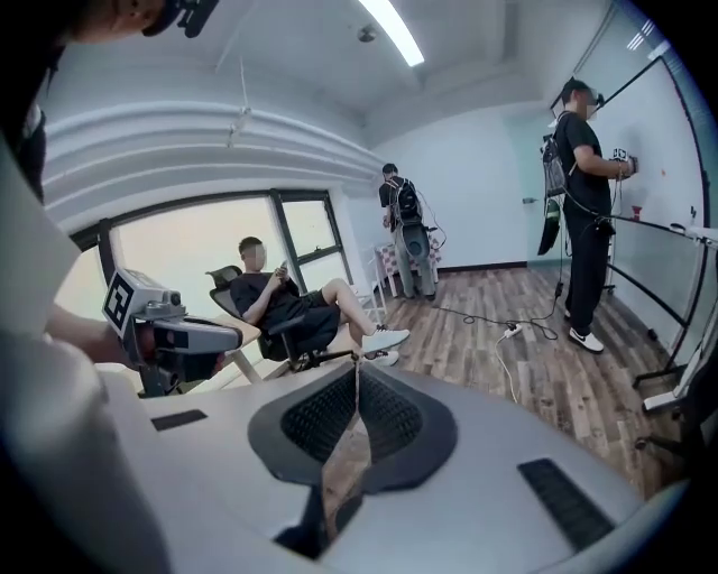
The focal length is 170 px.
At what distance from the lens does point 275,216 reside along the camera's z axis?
1.698m

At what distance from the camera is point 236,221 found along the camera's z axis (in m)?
1.381

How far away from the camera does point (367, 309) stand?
2.095 metres

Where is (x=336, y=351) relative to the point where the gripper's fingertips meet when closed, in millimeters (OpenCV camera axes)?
(-240, 619, 1476)

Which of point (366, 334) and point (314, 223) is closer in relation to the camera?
point (366, 334)

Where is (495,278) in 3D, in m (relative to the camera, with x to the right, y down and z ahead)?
(1.894, -0.059, 2.041)

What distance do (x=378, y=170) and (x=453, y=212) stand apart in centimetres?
137.2

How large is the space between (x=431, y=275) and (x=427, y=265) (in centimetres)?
14.4

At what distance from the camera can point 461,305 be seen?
1735mm

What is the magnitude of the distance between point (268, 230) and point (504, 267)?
3.289 meters

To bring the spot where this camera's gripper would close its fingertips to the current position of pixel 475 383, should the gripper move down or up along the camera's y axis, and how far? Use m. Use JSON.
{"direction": "down", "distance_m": 0.581}

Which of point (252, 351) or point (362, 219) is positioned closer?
point (252, 351)

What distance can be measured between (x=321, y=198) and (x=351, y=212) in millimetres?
466

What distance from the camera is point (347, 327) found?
196.7 centimetres

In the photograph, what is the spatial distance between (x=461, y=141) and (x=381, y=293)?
2490mm

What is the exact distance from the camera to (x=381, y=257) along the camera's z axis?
2277mm

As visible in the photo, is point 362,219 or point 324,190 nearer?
point 324,190

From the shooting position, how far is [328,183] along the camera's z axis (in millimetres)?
1991

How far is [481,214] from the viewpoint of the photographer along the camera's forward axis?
2101mm

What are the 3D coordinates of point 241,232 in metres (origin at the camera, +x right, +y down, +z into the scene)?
(-1.169, -0.491, 1.429)

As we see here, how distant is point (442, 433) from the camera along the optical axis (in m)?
0.046

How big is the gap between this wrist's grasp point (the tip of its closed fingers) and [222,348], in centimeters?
14.9

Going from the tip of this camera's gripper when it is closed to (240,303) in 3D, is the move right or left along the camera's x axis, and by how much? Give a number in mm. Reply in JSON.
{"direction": "left", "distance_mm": 767}

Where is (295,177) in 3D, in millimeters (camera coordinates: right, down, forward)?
(-676, -1084, 1526)

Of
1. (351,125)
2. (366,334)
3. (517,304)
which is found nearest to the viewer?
(366,334)

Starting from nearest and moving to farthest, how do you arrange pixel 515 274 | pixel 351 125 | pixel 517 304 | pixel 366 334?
pixel 366 334 → pixel 517 304 → pixel 515 274 → pixel 351 125

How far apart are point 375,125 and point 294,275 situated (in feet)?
9.488
